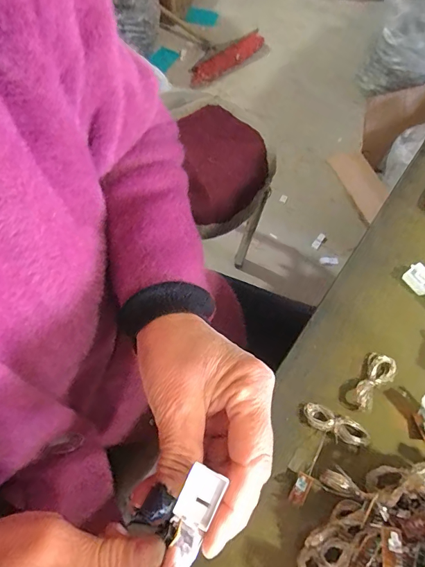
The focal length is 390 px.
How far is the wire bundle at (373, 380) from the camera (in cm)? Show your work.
Opposite edges: (384, 354), (364, 411)
Real size ≈ 4.9 cm
Size in pixels = √((384 − 364)² + (411 − 354)²) = 60 px
Distance from the camera = focal length × real size ÷ size in pixels = 390 × 4.9 ÷ 60 = 31.9 cm
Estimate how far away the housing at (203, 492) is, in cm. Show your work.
Opposite edges: (212, 470), (187, 524)
Real size ≈ 3.1 cm
Size in pixels = √((212 − 187)² + (524 − 470)²) = 60 px
Distance from the camera = focal length × real size ÷ size in pixels = 390 × 3.1 ÷ 60 = 20.1 cm
